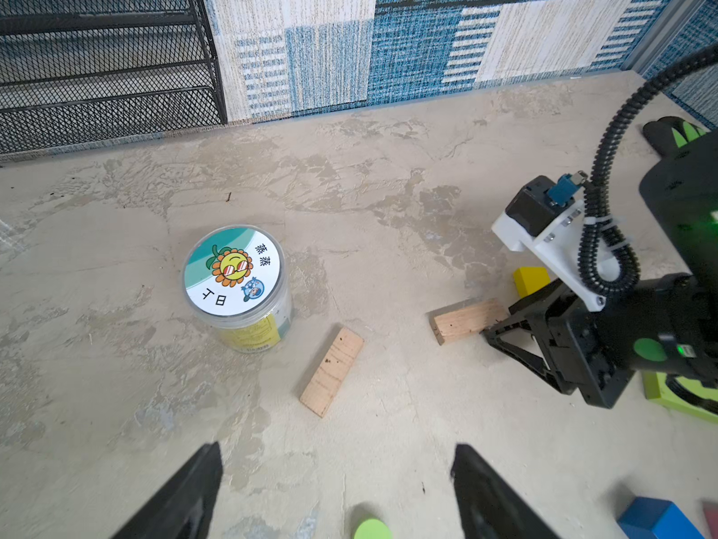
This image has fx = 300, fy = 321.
**Question:** Pixel <68, 372> and pixel <459, 269>: distance, in m?
**Answer:** 0.408

**Question:** From the camera, how far is pixel <485, 390>, in m?
**Answer:** 0.299

**Question:** Is pixel <410, 247> less than 0.16m away from where the picture was taken? (yes/no)
**Answer:** no

**Question:** Compute the depth of pixel <459, 269> in camera coordinates. (Unit: m)
**Answer:** 0.360

**Question:** how far away is pixel <17, 28> from pixel <324, 332>
(Unit: m)
**Answer:** 0.447

**Question:** Let me know the depth of pixel <324, 332>. (Unit: m)
**Answer:** 0.309

**Question:** How far into the scene is pixel <17, 28>, counting from the camera, in m?
**Answer:** 0.287

**Question:** What depth would a depth sensor at the camera report for pixel <161, 396>, in m?
**Answer:** 0.264

